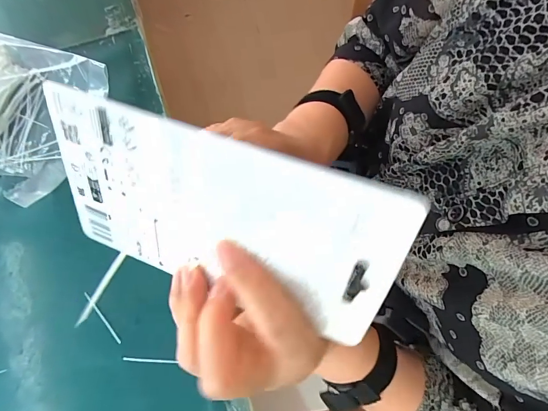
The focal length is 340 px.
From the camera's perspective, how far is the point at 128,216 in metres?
0.193

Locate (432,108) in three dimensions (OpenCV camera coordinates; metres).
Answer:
(0.106, -0.065, 0.230)

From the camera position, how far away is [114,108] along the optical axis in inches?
6.02

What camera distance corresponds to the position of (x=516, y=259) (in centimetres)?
19.1

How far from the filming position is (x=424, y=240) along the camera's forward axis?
0.251 meters

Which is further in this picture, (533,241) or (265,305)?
(533,241)

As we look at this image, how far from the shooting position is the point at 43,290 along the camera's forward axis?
1.208 ft

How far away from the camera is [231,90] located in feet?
8.083

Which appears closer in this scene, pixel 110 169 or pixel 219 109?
pixel 110 169

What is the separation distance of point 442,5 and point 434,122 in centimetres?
8.2

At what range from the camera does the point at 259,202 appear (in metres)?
0.149

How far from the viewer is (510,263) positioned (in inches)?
7.63

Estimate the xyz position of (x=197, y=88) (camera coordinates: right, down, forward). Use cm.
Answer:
(-51.6, -78.7, 230.3)

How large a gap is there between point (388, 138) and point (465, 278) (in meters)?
0.120

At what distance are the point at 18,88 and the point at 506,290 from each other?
0.537 meters

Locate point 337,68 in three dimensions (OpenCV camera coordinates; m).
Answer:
(0.061, -0.132, 0.332)

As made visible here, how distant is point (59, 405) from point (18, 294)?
122 mm

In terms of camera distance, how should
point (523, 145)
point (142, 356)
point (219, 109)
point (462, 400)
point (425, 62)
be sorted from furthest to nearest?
1. point (219, 109)
2. point (142, 356)
3. point (462, 400)
4. point (425, 62)
5. point (523, 145)

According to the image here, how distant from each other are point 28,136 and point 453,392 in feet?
1.729

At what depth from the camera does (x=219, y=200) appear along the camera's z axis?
0.520 feet

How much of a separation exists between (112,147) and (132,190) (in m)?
0.024

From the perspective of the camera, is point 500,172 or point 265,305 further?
point 500,172

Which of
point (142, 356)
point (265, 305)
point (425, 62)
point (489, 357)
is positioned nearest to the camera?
point (265, 305)
